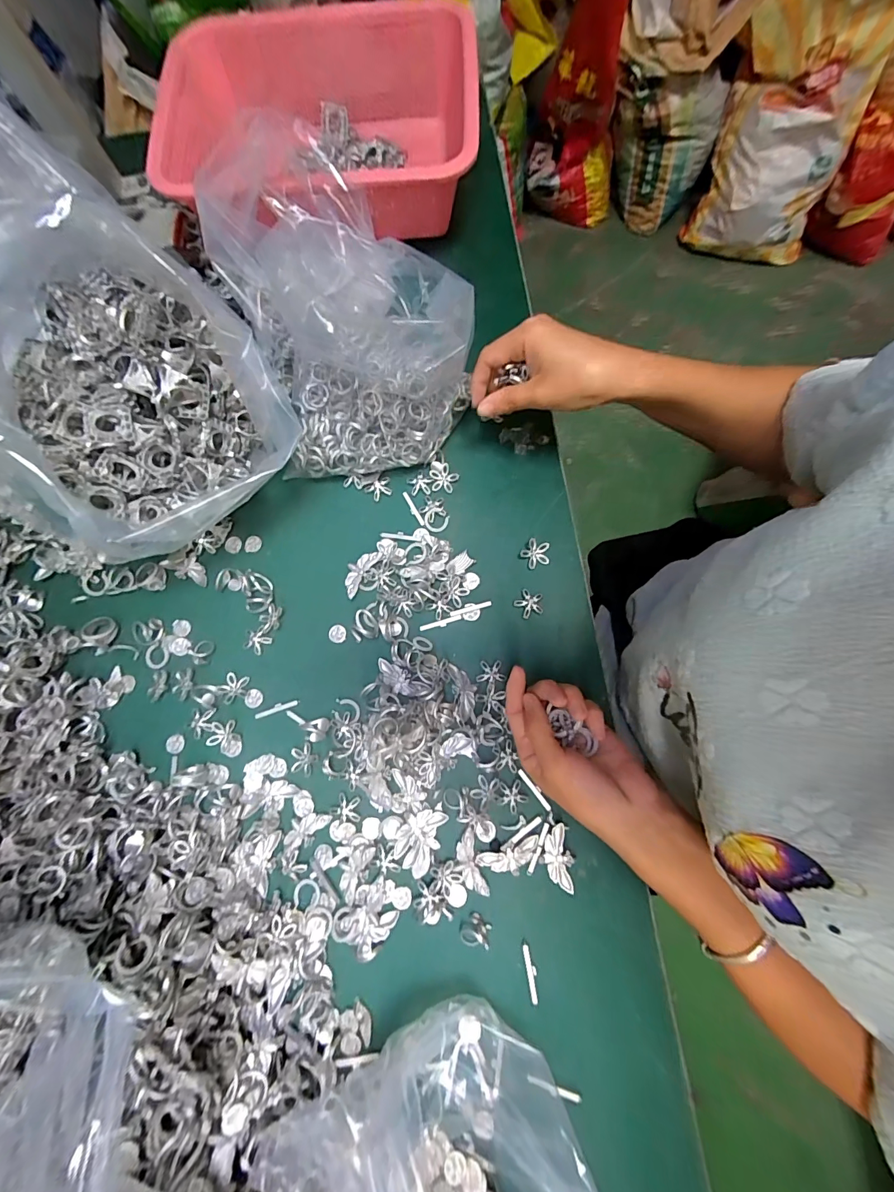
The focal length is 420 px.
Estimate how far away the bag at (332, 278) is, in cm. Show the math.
Opposite edges: (276, 113), (411, 466)
Actual size ≈ 31.7 cm
Apparent size = √((411 − 276)² + (466 − 113)²) = 378 px
Depth = focal length × actual size ÷ apparent size = 420 × 31.7 ÷ 378 = 35.2 cm
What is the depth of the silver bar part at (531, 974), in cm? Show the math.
Opposite edges: (526, 943), (537, 1006)
Actual size ≈ 4.7 cm
Apparent size = √((537 − 526)² + (1006 − 943)²) = 64 px
Depth = focal length × actual size ÷ apparent size = 420 × 4.7 ÷ 64 = 30.8 cm
